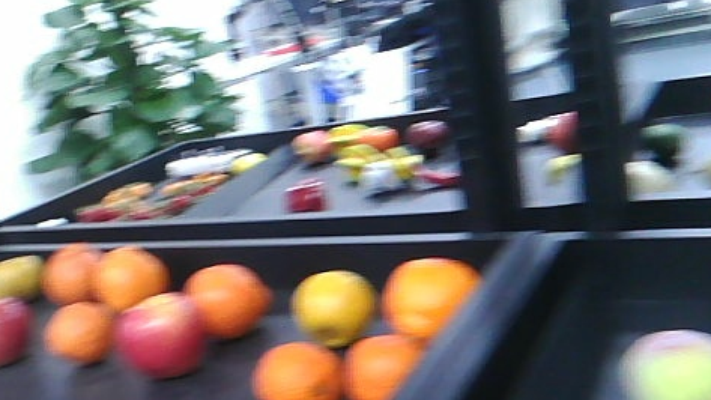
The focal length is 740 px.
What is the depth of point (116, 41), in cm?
281.2
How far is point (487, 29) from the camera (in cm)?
80.5
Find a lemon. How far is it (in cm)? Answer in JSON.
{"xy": [334, 304], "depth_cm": 78.4}
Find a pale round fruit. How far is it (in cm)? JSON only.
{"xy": [681, 379], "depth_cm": 53.9}
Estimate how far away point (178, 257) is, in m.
1.101
